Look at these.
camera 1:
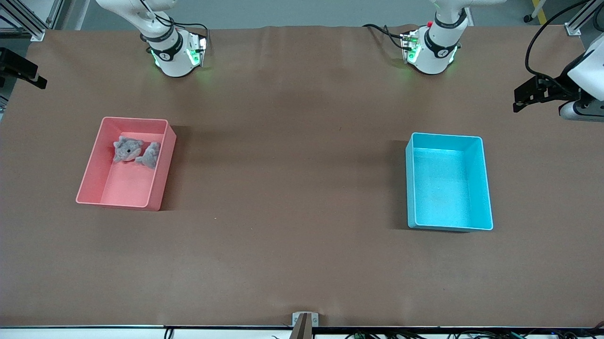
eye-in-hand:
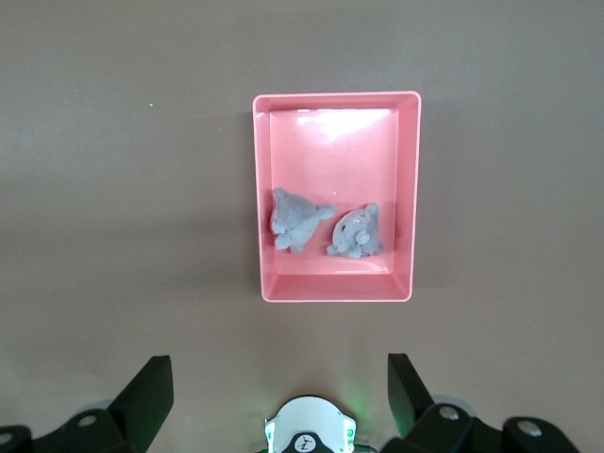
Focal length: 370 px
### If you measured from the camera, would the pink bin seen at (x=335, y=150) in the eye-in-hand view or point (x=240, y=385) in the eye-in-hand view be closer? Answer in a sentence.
Of the pink bin seen at (x=335, y=150) in the eye-in-hand view and point (x=240, y=385) in the eye-in-hand view, the one in front from the camera's view is the pink bin seen at (x=335, y=150) in the eye-in-hand view.

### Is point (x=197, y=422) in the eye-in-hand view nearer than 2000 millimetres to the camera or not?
yep

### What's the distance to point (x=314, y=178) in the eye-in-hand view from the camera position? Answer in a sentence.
Point (x=314, y=178) in the eye-in-hand view is at a depth of 648 millimetres.

